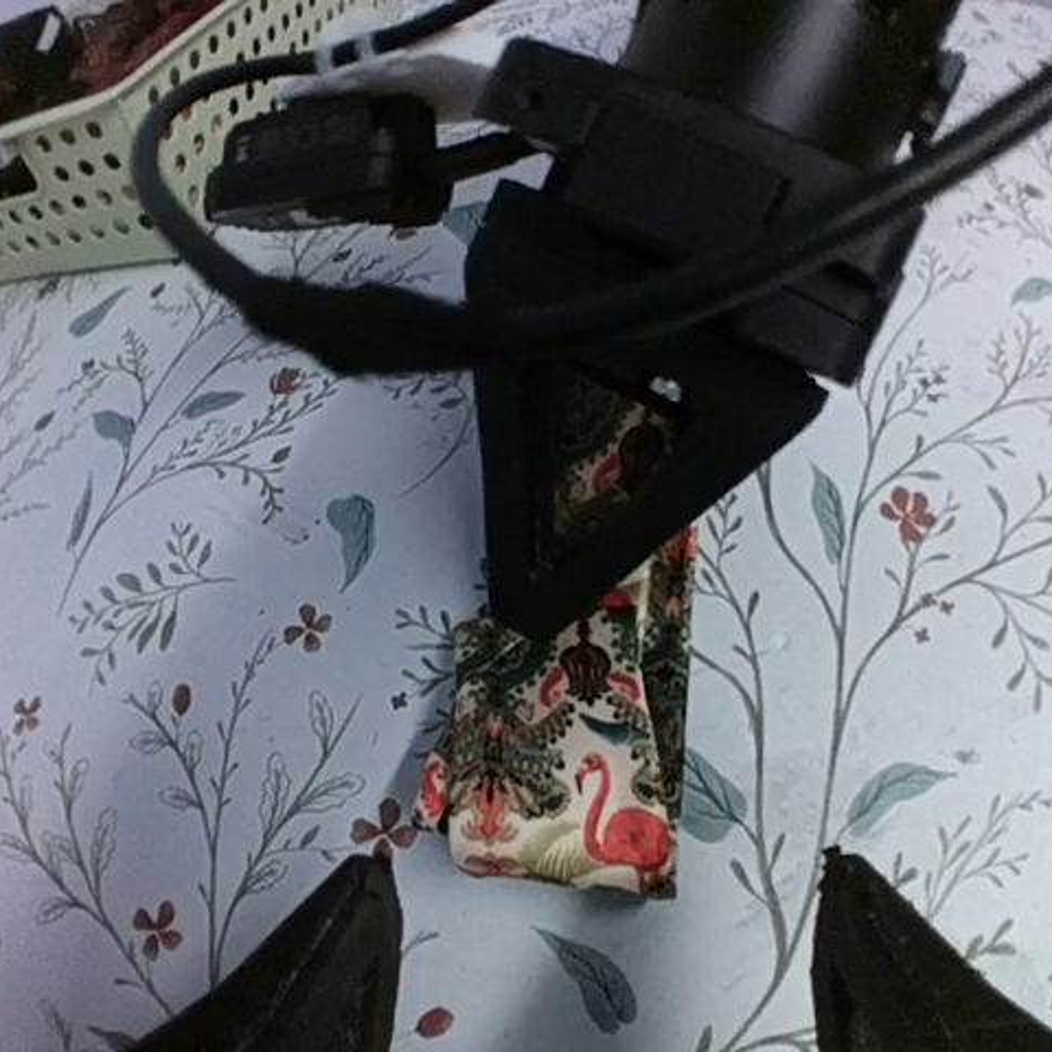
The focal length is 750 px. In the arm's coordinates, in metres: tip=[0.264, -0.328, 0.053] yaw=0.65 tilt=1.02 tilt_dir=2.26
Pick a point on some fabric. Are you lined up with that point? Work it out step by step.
Fabric: pixel (553, 772)
Going straight down, the gripper lands at: (620, 910)
Gap right in the picture ~ -0.011 m
Gap up in the picture ~ 0.023 m
Picture right, in the arm's axes = (cos(yaw), sin(yaw)) = (cos(0.65), sin(0.65)) = (0.796, 0.605)
Picture up, in the arm's axes = (-sin(yaw), cos(yaw)) = (-0.605, 0.796)
Move = gap right * picture right + gap up * picture up = -0.011 * (0.796, 0.605) + 0.023 * (-0.605, 0.796) = (-0.023, 0.012) m
Target = tip + move = (0.264, -0.328) + (-0.023, 0.012) = (0.241, -0.316) m
Length of the move = sqrt((-0.023)**2 + 0.012**2) = 0.026 m
Lined up (within 0.02 m)? 0.026 >= 0.02, so no
